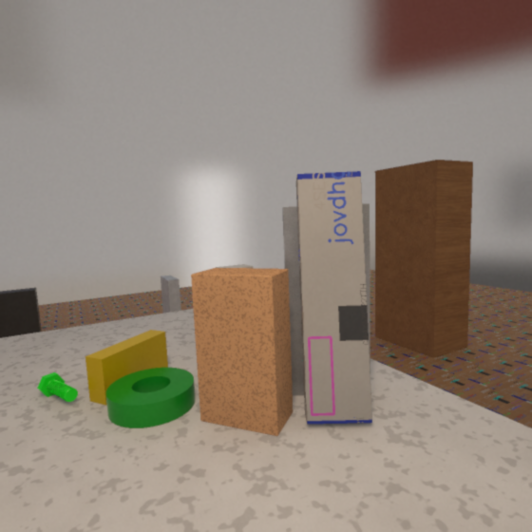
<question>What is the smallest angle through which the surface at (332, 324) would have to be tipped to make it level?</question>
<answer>about 80°</answer>
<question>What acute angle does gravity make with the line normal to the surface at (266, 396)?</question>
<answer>about 90°</answer>
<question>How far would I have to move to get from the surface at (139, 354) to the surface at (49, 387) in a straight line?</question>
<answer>about 8.1 centimeters</answer>
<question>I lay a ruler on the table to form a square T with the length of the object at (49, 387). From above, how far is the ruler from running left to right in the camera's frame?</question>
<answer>about 53°</answer>
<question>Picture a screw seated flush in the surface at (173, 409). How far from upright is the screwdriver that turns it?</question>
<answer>about 90°</answer>
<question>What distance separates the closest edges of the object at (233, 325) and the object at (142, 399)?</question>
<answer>about 1.8 centimeters</answer>
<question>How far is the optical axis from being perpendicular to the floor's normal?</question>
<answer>about 7°</answer>
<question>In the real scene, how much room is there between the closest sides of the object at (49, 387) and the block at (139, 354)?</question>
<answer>about 0.9 centimeters</answer>
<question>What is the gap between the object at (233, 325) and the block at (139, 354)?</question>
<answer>about 9.1 centimeters</answer>
